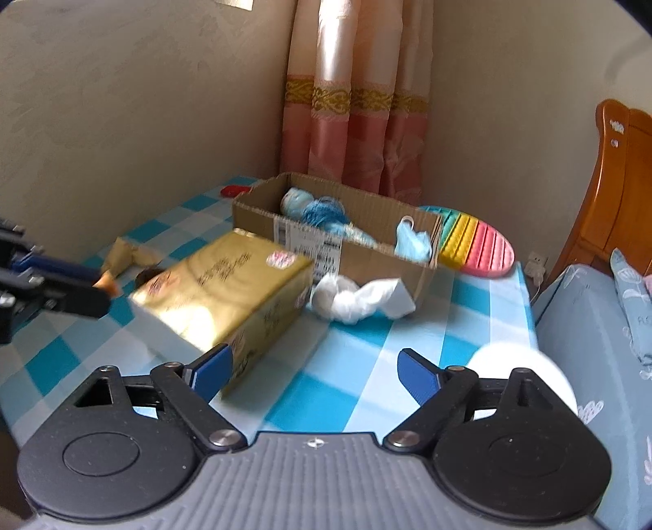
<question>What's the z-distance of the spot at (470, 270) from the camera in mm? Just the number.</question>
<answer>383</answer>
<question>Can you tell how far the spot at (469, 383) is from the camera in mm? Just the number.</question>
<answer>78</answer>
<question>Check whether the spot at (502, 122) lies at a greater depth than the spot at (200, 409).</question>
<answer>yes</answer>
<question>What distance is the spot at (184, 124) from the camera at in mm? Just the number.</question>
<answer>405</answer>
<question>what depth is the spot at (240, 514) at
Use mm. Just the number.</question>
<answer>35</answer>
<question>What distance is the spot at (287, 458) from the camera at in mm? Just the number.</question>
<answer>50</answer>
